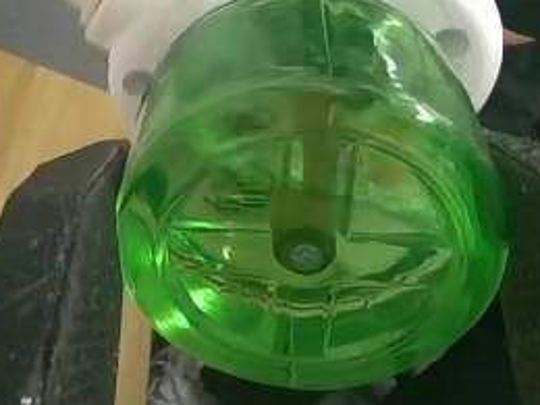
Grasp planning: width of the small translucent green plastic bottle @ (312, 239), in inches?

1.6 inches

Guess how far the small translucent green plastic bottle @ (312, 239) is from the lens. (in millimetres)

89 millimetres

